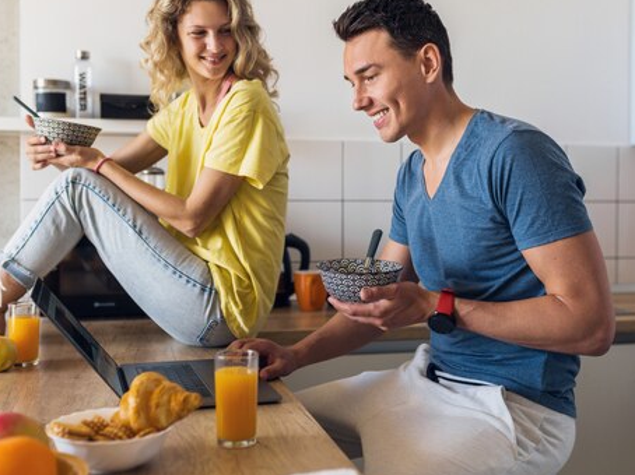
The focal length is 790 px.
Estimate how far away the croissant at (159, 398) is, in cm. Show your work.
Endpoints: (134, 378), (195, 410)
Actual size ≈ 7.7 cm
Size in pixels = √((195 - 134)² + (410 - 378)²) = 69 px
Depth = focal length · actual size / size in pixels = 790 · 7.7 / 69 = 88.2 cm
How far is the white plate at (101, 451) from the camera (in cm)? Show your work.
Endpoints: (54, 447), (171, 427)
Actual size ≈ 12.5 cm
Size in pixels = √((171 - 54)² + (447 - 427)²) = 119 px
Depth = focal length · actual size / size in pixels = 790 · 12.5 / 119 = 83.0 cm
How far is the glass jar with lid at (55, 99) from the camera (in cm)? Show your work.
Endpoints: (32, 98), (72, 98)
Actual size ≈ 11.1 cm
Size in pixels = 72 - 32 = 40 px
Depth = focal length · actual size / size in pixels = 790 · 11.1 / 40 = 219.2 cm
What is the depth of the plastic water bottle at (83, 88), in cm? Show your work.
Endpoints: (81, 49), (84, 117)
Actual size ≈ 19.4 cm
Size in pixels = √((84 - 81)² + (117 - 49)²) = 68 px
Depth = focal length · actual size / size in pixels = 790 · 19.4 / 68 = 225.4 cm
